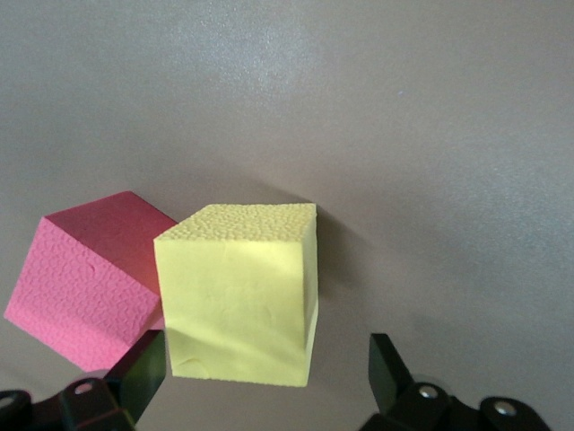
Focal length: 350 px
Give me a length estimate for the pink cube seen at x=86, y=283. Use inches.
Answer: 3.4 in
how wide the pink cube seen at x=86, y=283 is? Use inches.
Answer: 2.4 in
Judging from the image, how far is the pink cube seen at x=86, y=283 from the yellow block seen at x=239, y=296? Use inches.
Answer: 2.7 in
